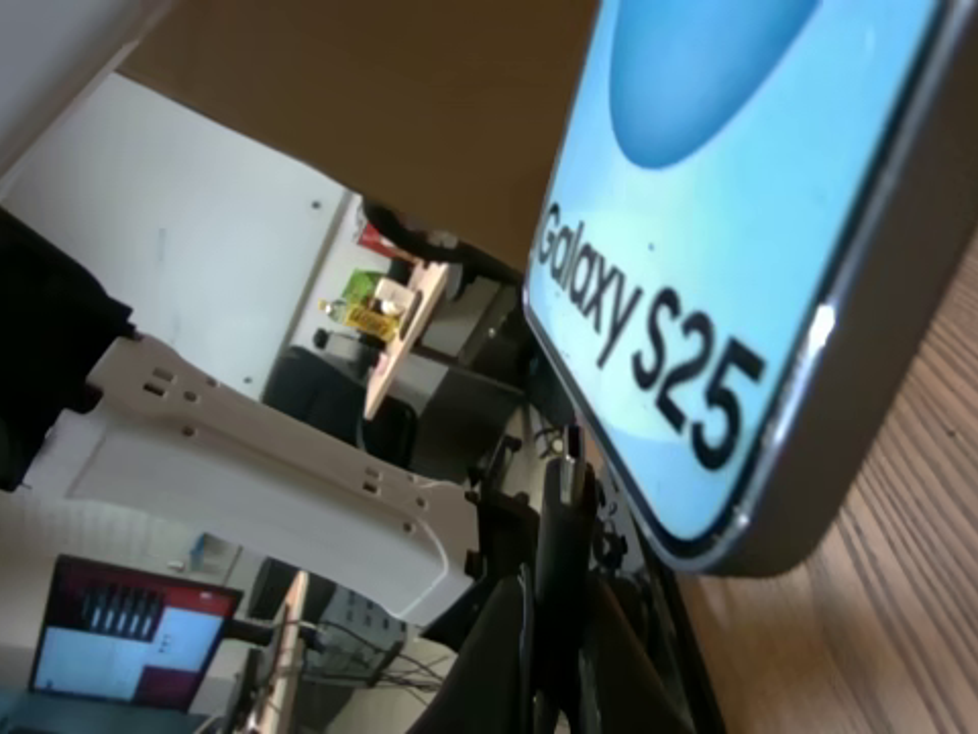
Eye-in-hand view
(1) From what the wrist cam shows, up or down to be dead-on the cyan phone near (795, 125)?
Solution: up
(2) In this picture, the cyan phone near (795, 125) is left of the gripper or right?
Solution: right
